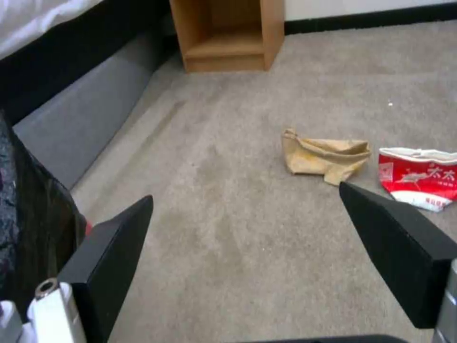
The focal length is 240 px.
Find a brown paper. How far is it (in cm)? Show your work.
Pixel: (326, 155)
Opposite edges: (283, 152), (362, 165)
Span in the image = √((362 - 283)² + (165 - 152)²) = 80 px
Actual span ≈ 16.7 cm
Distance from the camera = focal length × actual span / span in the image = 240 × 16.7 / 80 = 50.1 cm
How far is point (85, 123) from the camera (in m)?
0.739
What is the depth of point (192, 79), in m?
1.030
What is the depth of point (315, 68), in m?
0.866
